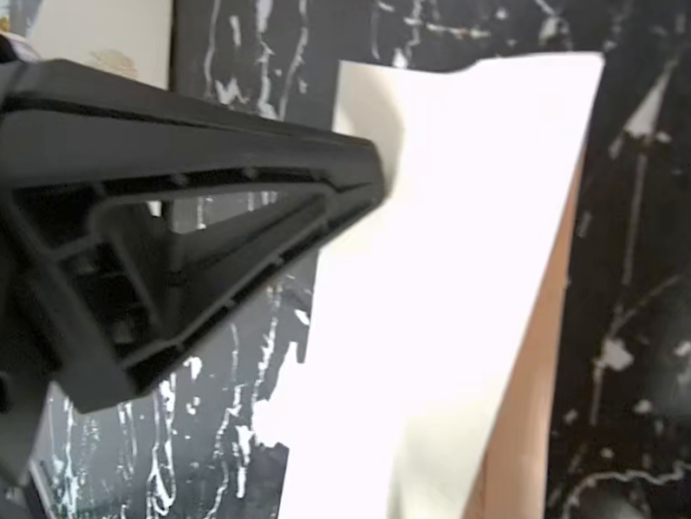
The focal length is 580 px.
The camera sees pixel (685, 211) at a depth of 9 cm.
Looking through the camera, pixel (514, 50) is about 12 cm away.
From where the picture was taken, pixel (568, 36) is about 11 cm away.
